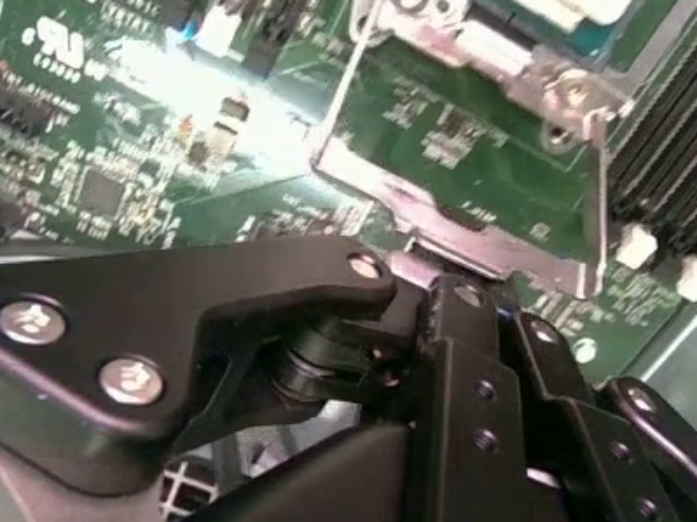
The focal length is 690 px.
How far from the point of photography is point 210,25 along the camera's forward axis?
6.17 inches

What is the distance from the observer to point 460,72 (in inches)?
6.85

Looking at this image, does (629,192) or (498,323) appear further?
(629,192)

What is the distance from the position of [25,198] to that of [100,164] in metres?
0.025

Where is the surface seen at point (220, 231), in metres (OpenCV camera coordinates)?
(-0.036, -0.008, 0.201)

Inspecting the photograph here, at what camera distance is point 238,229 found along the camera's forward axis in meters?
0.200

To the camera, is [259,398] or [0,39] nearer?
[259,398]

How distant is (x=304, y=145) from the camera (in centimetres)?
18.7

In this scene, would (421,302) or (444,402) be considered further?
(421,302)

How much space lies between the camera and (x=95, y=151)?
0.192 meters

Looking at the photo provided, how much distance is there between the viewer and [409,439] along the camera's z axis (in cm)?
8.5

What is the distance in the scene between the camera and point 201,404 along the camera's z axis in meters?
0.096

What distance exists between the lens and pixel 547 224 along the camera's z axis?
0.192 metres

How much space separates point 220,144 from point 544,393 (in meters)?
0.116

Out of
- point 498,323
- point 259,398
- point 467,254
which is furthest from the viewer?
point 467,254

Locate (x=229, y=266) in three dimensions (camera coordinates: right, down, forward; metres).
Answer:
(-0.016, 0.001, 0.097)

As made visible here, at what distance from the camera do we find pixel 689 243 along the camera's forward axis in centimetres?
17.8

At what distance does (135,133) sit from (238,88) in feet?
0.102

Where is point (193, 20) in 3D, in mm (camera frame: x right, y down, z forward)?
(-34, -54, 160)

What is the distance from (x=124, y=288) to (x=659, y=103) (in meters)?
0.144

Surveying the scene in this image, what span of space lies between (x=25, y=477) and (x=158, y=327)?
20 millimetres

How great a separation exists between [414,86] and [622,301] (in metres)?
0.090

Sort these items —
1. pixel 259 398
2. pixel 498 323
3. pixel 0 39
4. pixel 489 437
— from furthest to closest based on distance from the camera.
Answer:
pixel 0 39 > pixel 498 323 > pixel 259 398 > pixel 489 437
